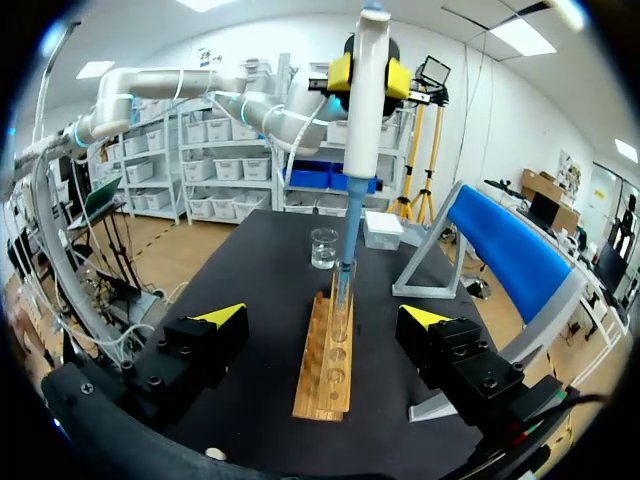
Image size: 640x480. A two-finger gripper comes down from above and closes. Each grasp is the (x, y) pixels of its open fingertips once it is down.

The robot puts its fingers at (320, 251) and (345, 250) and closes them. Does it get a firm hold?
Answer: No

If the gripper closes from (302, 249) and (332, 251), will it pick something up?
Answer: No

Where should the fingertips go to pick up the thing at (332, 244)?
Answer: [[308, 252], [340, 248]]

